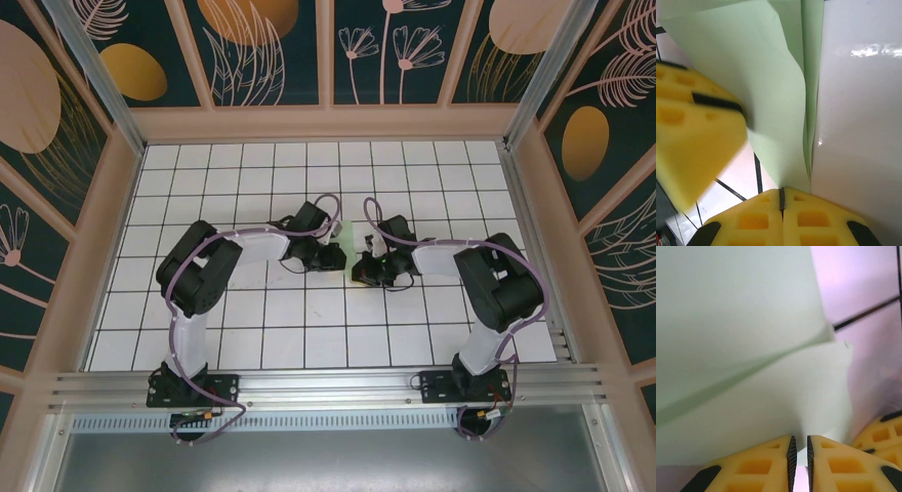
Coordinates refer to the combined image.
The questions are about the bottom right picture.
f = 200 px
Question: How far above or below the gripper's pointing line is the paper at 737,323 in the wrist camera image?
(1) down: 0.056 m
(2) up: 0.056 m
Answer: 2

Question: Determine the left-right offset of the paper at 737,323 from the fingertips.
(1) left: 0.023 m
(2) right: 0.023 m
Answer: 1

